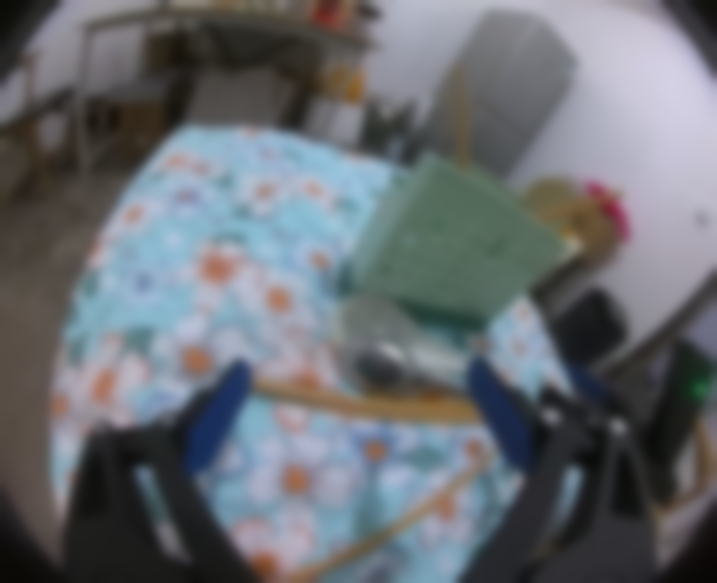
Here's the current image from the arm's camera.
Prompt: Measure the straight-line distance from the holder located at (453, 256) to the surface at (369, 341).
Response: ~9.1cm

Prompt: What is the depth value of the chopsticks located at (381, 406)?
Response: ~18.0cm

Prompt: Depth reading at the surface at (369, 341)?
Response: ~20.1cm

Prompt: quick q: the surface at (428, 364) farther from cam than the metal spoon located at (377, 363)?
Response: yep

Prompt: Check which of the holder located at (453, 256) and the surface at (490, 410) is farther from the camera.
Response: the holder located at (453, 256)

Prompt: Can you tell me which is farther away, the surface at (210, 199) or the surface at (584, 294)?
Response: the surface at (584, 294)

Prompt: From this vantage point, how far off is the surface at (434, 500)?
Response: ~14.9cm

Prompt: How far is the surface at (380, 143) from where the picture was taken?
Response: ~187.4cm

